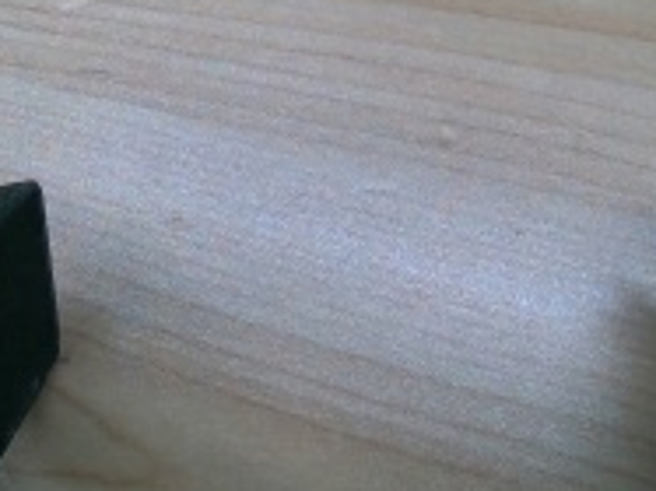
Estimate how far the point at (538, 468) lies from the point at (394, 75) in the physical scene. Answer in a sentence. -> The distance is about 60 mm.
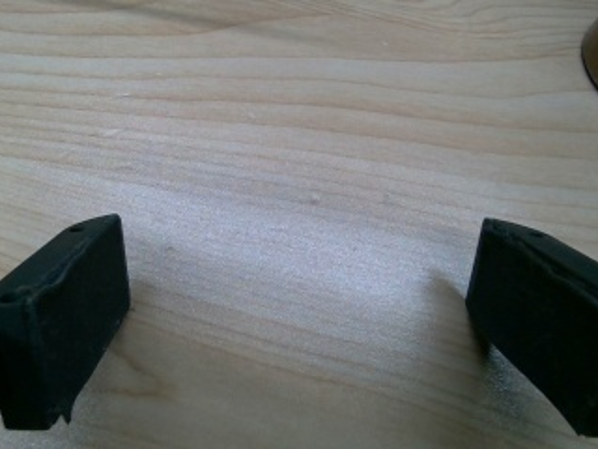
Estimate how far the point at (395, 199) lies from the point at (12, 146) in the physical scene. Answer in a sentence. -> The distance is about 114 mm.
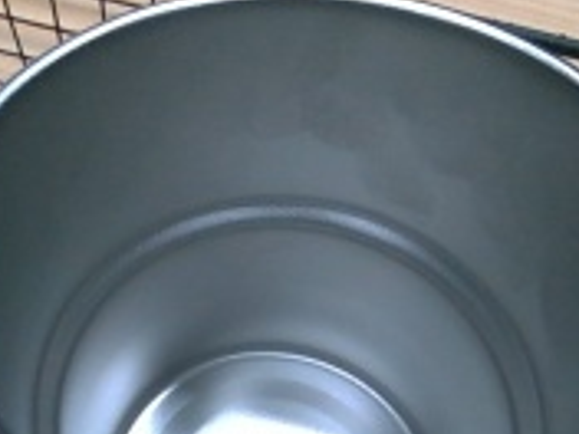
Estimate how far the point at (386, 425) lies from the point at (478, 11) in the physical scene. Answer in a sentence. -> The distance is about 187 mm.
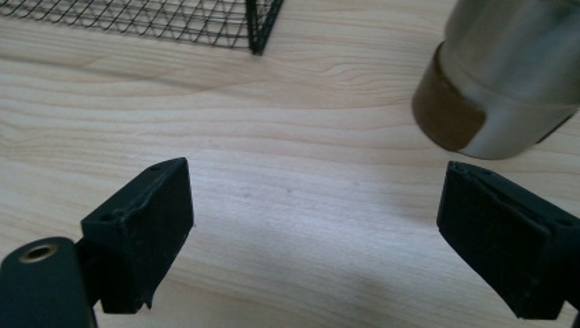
Estimate how far the point at (318, 14) lies from the point at (464, 96) in the physical scene. Answer in a sentence. -> The distance is about 135 mm.
